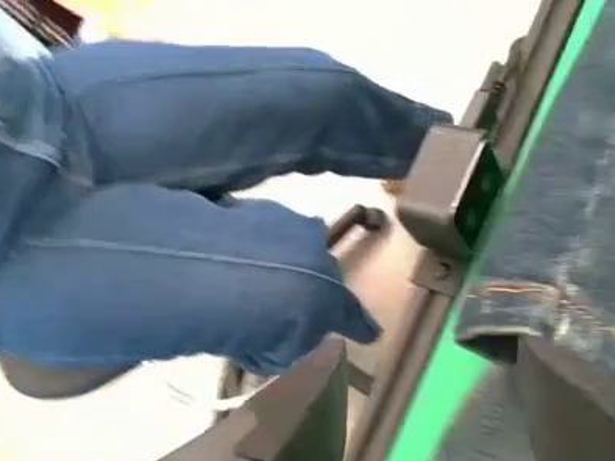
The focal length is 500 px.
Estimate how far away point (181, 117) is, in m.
0.599
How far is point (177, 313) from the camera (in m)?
0.522
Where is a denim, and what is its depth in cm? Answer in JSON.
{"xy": [58, 247], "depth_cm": 53.5}
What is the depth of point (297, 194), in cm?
127.9
